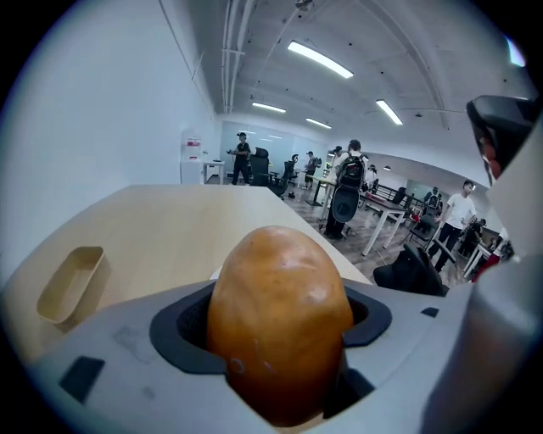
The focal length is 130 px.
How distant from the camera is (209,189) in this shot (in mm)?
689

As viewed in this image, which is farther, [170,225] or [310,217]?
[310,217]

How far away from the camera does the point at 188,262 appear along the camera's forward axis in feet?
0.693

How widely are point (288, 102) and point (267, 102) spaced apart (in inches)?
30.73

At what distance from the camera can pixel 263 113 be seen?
4.097 meters

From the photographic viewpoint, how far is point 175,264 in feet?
0.649

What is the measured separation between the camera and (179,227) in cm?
30.5

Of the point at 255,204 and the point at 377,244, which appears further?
the point at 377,244

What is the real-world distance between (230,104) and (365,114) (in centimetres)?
453.3

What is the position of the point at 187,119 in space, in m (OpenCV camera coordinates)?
(-1.245, -1.436, 1.395)

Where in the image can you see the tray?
(70, 284)

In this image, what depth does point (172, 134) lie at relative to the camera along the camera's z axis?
107.4cm

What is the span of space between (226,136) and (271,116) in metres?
1.861

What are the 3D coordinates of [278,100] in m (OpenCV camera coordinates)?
(0.199, -4.151, 3.620)

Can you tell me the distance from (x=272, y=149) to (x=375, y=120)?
13.139ft

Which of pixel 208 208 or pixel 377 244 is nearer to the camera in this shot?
pixel 208 208

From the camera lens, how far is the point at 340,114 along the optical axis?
3.770 meters

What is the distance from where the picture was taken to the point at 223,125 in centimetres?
393.7

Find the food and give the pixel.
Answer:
(279, 318)
